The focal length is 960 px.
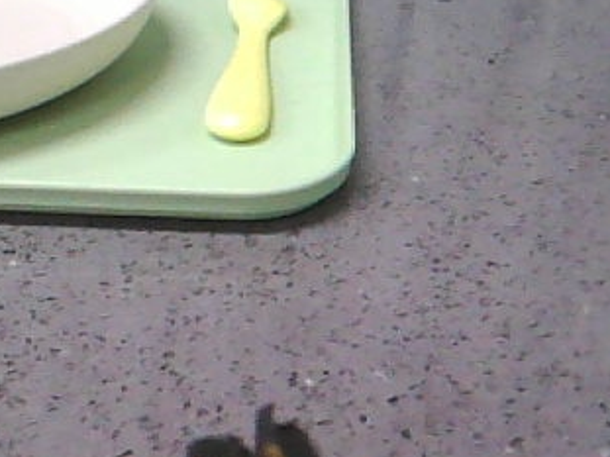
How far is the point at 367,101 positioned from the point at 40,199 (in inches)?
5.54

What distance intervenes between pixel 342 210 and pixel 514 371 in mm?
83

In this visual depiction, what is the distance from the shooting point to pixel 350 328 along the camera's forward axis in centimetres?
24.6

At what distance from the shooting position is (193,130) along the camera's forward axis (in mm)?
338

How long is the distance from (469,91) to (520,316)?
14.7 centimetres

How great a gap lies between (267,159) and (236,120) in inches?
0.95

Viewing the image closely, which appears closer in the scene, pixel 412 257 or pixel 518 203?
pixel 412 257

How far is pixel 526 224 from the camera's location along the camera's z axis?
0.292 m

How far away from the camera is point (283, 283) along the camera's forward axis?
0.262 metres

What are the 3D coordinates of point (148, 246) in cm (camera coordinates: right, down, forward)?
(-4.5, 0.5, 27.6)

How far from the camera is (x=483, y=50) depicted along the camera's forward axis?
41.6 centimetres

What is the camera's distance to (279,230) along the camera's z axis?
28.5 cm

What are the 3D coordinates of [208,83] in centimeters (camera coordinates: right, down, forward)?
(-3.7, -5.6, 37.4)

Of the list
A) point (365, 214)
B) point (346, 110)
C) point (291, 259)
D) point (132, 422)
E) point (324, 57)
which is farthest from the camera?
point (324, 57)

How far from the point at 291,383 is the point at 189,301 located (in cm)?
4.2

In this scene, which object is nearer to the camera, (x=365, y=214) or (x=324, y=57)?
(x=365, y=214)

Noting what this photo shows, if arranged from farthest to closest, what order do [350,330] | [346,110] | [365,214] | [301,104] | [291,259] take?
[301,104] → [346,110] → [365,214] → [291,259] → [350,330]

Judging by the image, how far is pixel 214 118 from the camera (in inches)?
13.19

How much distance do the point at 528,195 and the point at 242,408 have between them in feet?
0.435

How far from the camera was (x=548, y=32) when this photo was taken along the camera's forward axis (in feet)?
1.432

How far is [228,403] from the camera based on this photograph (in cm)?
21.9

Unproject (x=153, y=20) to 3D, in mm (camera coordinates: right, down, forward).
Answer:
(-68, -94, 434)
